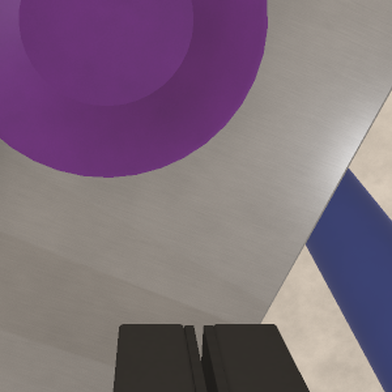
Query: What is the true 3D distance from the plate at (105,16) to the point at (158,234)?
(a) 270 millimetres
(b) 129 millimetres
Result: b
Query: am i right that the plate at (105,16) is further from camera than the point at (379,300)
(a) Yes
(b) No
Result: b
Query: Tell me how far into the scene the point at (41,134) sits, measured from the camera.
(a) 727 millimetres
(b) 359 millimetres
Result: b
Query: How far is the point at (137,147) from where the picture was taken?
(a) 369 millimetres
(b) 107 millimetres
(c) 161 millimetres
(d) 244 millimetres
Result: a
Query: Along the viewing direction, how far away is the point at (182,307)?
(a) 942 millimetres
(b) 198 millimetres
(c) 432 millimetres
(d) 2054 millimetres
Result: c
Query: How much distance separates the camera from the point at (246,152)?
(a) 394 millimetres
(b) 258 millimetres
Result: a
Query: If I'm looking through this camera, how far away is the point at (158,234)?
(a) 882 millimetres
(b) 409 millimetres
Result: b
